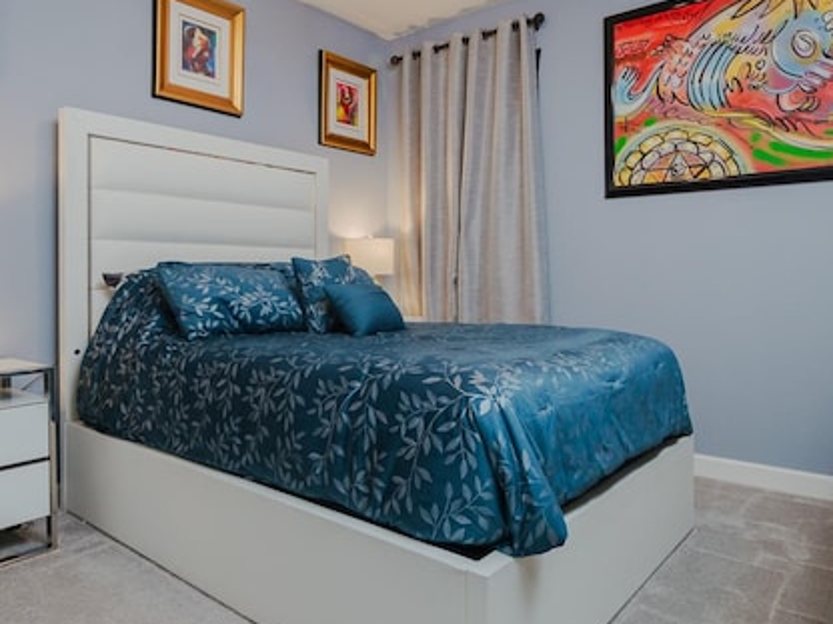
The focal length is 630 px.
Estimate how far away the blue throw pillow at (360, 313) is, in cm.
252.7
